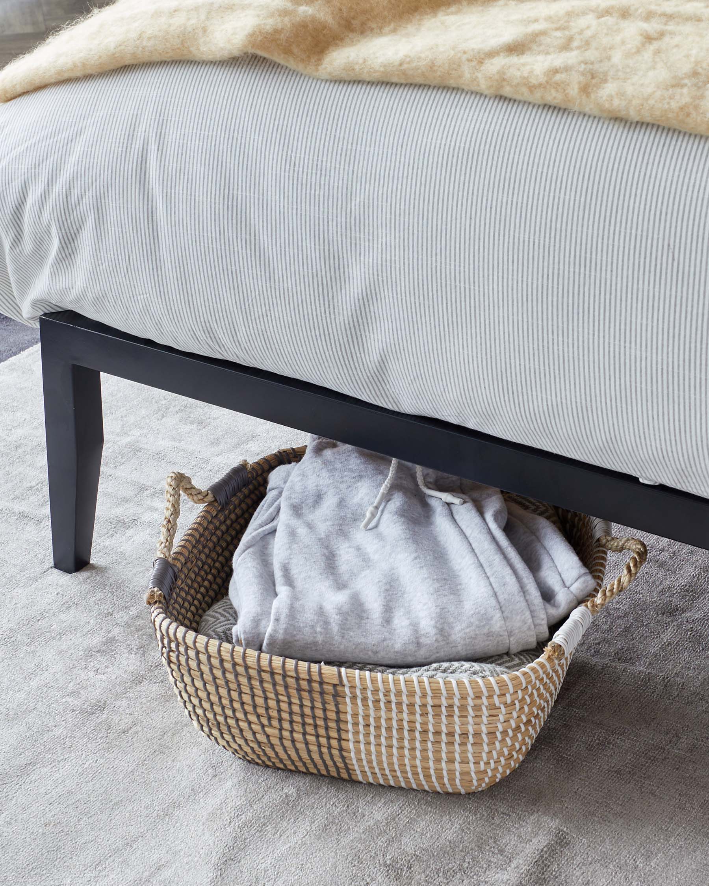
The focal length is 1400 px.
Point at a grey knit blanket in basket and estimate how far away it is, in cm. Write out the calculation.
Pixel: (460, 669)
Opposite edges: (199, 624), (532, 661)
Size in the image = sqrt((532 - 199)^2 + (661 - 624)^2) = 335 px
Real size ≈ 31.1 cm
Distance from the camera = focal length * real size / size in the image = 1400 * 31.1 / 335 = 130.0 cm
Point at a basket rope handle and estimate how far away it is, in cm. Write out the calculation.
Pixel: (597, 597)
Opposite edges: (551, 660), (639, 539)
Size in the image = sqrt((639 - 551)^2 + (660 - 539)^2) = 150 px
Real size ≈ 13.8 cm
Distance from the camera = focal length * real size / size in the image = 1400 * 13.8 / 150 = 128.8 cm
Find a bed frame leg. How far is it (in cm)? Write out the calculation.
Pixel: (72, 452)
Opposite edges: (45, 328), (75, 571)
Size in the image = sqrt((75 - 45)^2 + (571 - 328)^2) = 245 px
Real size ≈ 27.6 cm
Distance from the camera = focal length * real size / size in the image = 1400 * 27.6 / 245 = 157.7 cm
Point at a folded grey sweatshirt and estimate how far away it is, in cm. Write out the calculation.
Pixel: (396, 565)
Opposite edges: (236, 552), (593, 581)
Size in the image = sqrt((593 - 236)^2 + (581 - 552)^2) = 358 px
Real size ≈ 34.5 cm
Distance from the camera = focal length * real size / size in the image = 1400 * 34.5 / 358 = 134.9 cm
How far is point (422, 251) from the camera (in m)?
1.21
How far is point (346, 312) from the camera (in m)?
1.26
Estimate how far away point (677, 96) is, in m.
1.11
